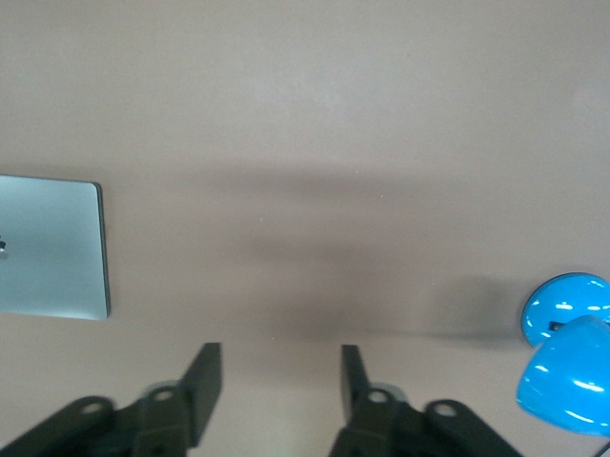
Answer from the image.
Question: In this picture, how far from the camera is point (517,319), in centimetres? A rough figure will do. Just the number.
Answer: 56

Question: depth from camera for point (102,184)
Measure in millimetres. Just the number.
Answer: 515

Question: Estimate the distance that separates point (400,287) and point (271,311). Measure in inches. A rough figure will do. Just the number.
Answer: 8

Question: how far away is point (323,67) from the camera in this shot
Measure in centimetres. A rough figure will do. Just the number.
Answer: 47

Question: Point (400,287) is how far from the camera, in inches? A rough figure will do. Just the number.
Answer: 21

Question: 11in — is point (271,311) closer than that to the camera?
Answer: Nope

